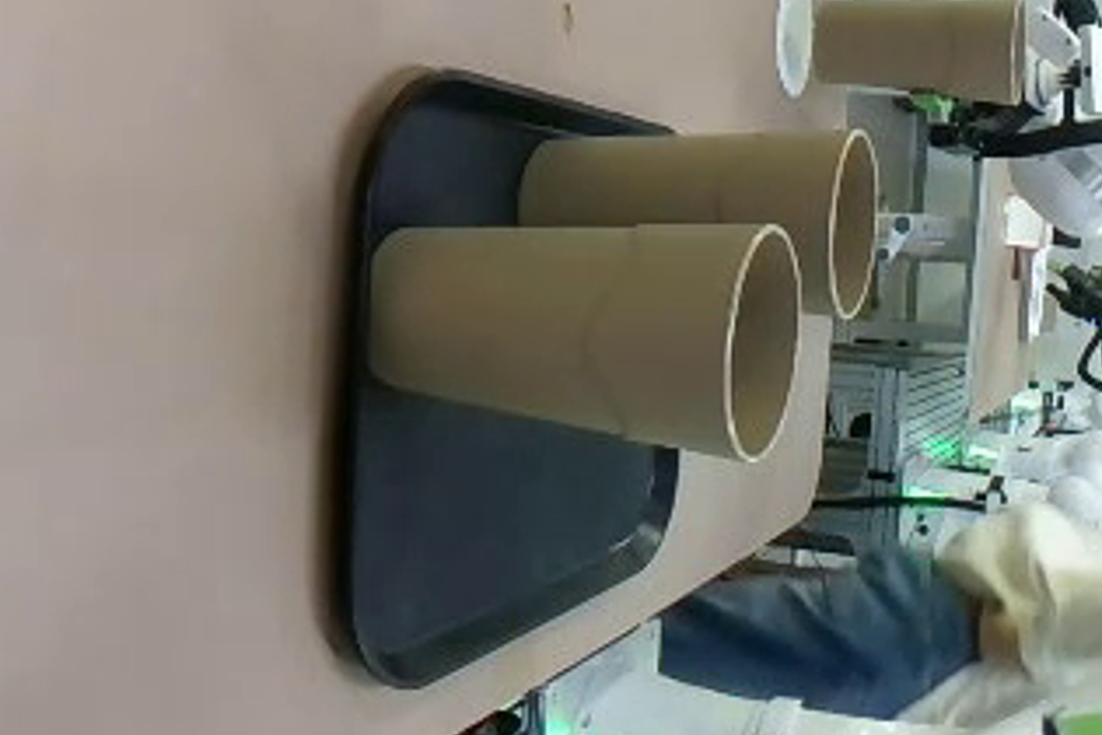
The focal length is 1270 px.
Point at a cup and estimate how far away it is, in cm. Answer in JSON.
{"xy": [655, 334], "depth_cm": 42.7}
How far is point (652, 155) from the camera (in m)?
0.57
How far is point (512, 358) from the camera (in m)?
0.45
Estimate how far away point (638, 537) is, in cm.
76.1
